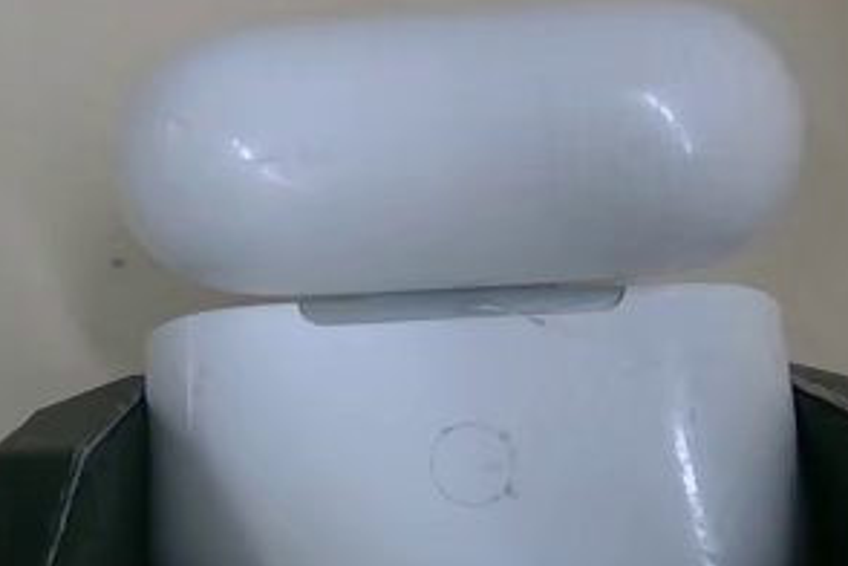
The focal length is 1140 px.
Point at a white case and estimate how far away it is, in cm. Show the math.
Location: (468, 492)
Opposite edges: (152, 370), (784, 356)
Apparent span = √((784 − 152)² + (370 − 356)²) = 632 px
Real span ≈ 4.8 cm
Distance = focal length × real span / apparent span = 1140 × 4.8 / 632 = 8.7 cm
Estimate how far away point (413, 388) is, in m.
0.083
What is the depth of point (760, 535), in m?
0.080
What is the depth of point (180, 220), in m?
0.082
